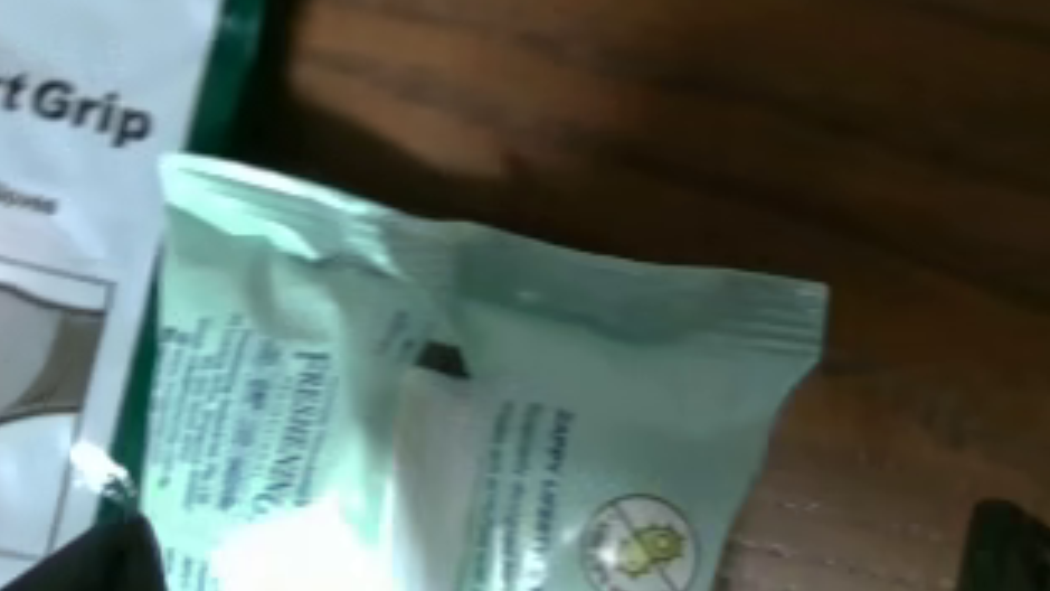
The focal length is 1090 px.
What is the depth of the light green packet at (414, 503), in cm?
13.7
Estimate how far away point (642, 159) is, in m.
0.15
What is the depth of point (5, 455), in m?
0.14
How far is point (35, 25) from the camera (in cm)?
15.3
